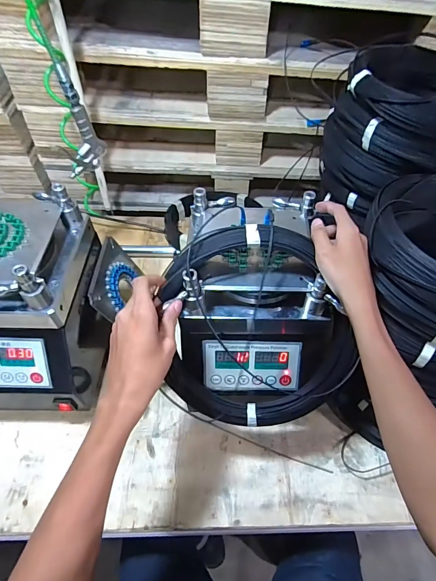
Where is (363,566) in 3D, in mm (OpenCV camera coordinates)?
(508, 961, 1075)

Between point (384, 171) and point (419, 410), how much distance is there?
43.3cm

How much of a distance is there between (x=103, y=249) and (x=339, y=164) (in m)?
0.480

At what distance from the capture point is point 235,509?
0.542 meters

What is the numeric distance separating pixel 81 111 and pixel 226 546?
1.323 m

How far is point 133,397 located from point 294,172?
77.8 centimetres

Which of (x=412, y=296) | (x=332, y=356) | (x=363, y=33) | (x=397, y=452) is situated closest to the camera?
(x=397, y=452)

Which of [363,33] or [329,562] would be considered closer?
[329,562]

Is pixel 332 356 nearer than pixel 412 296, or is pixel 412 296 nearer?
pixel 412 296

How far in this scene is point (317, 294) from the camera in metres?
0.477

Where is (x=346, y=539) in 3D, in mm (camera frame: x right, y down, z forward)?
(246, 474, 597)

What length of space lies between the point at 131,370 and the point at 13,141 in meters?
0.886

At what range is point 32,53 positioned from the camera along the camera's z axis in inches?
33.12

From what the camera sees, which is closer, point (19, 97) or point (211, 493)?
point (211, 493)

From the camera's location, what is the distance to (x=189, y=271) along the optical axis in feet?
1.504

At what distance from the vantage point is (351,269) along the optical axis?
16.53 inches

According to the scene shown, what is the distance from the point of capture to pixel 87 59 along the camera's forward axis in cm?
84.2

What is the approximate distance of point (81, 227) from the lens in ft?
2.106

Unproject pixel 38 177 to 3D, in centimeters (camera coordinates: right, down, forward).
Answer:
(-49.6, -30.3, 108.8)

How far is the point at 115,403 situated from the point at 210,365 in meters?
0.200

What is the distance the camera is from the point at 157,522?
0.536m

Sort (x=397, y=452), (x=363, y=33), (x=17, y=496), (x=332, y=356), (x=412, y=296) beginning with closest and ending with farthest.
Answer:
(x=397, y=452)
(x=412, y=296)
(x=332, y=356)
(x=17, y=496)
(x=363, y=33)

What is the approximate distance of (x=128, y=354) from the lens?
39.3 centimetres
